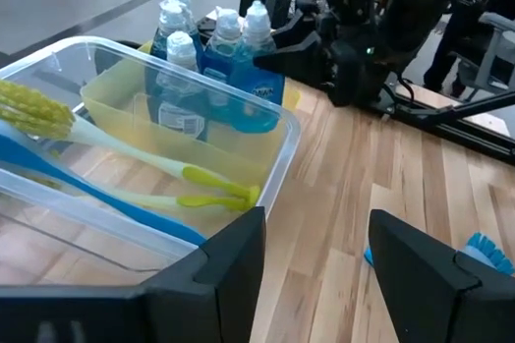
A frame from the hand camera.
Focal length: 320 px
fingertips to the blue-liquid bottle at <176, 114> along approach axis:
0.277m
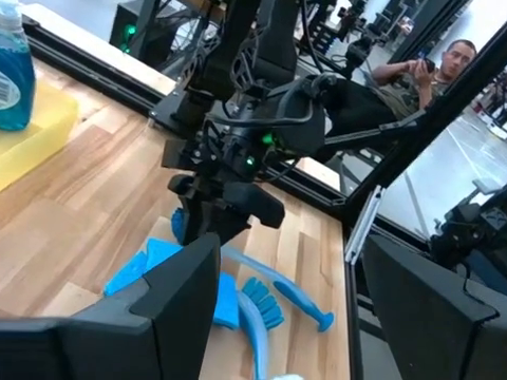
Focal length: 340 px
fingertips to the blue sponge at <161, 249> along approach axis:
0.242m
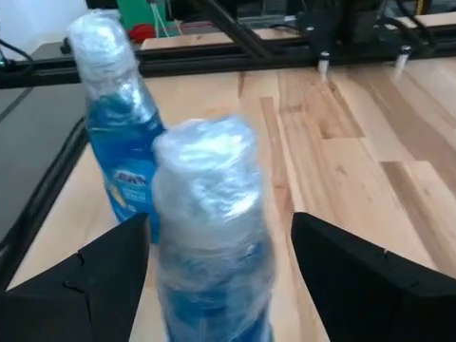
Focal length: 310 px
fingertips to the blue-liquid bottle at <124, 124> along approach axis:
0.086m
